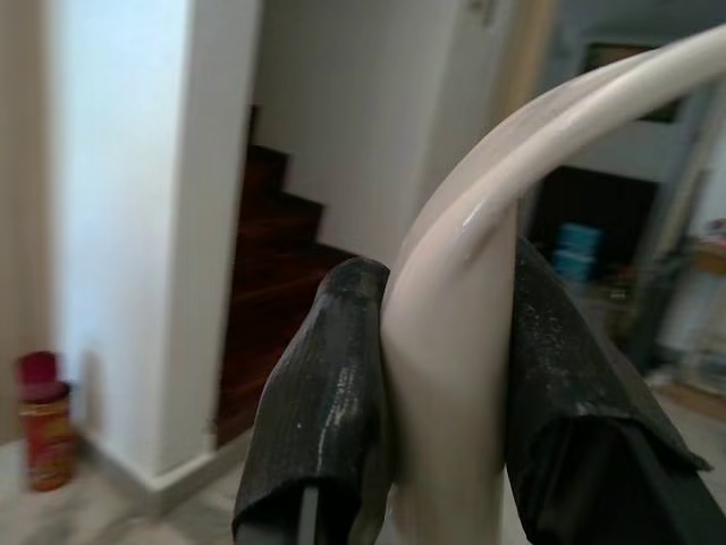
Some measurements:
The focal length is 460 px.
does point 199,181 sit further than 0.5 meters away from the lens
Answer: Yep.
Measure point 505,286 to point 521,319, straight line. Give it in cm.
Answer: 1.0 centimeters.
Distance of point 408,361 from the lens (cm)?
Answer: 6.4 centimeters.
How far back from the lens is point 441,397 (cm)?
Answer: 6.4 centimeters.
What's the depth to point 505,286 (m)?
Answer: 0.061 meters.
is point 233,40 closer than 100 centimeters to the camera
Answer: Yep.
